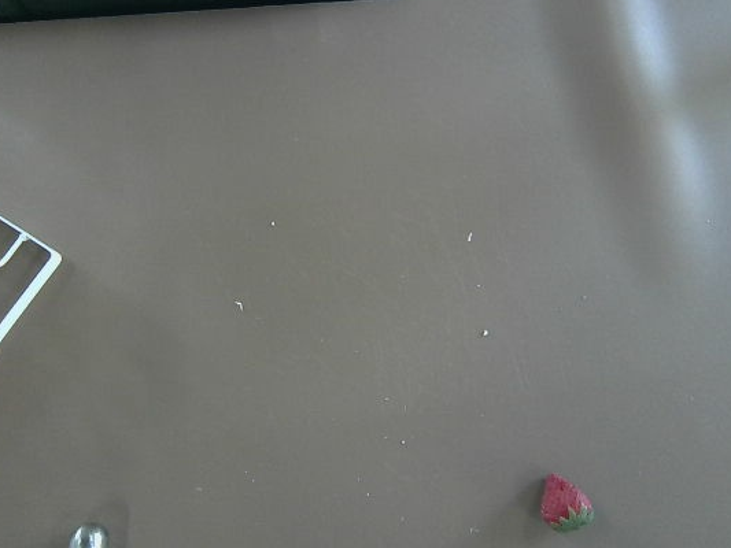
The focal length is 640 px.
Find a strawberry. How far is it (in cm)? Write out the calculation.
Position in the image: (565, 507)
Opposite edges: (546, 522), (579, 489)
Span in the image = sqrt((579 - 546)^2 + (522 - 489)^2) = 47 px
Actual span ≈ 3.1 cm
Distance = focal length * actual span / span in the image = 640 * 3.1 / 47 = 42.2 cm
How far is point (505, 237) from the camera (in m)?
0.482
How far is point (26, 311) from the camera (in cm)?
43.7
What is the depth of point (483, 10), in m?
0.523
